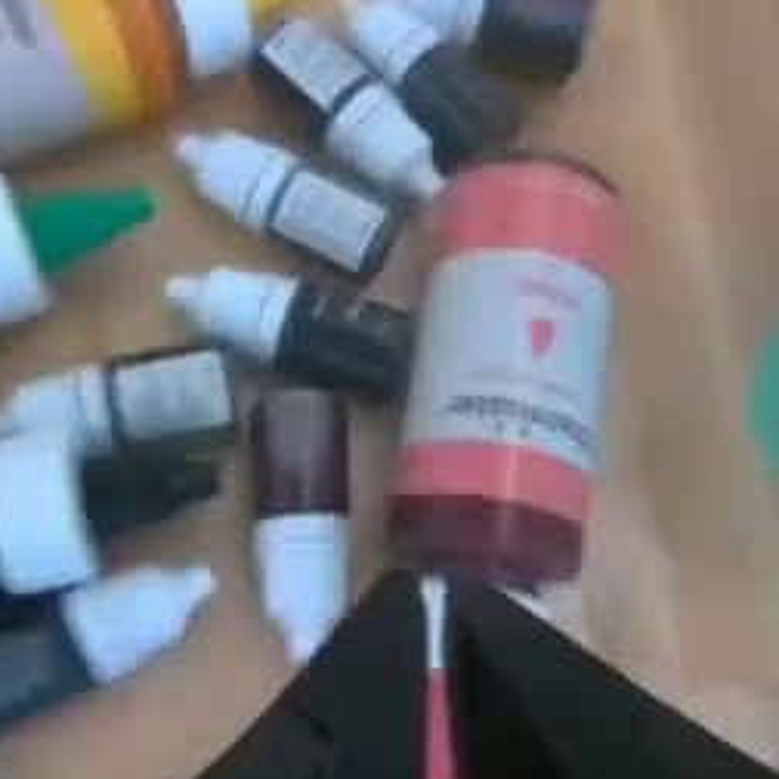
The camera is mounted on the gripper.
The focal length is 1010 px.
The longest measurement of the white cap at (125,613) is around 2.6 centimeters.
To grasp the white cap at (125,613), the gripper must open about 1.5 centimeters.
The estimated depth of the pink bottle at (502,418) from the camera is 17.0 centimeters.
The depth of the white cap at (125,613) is 17.3 centimeters.
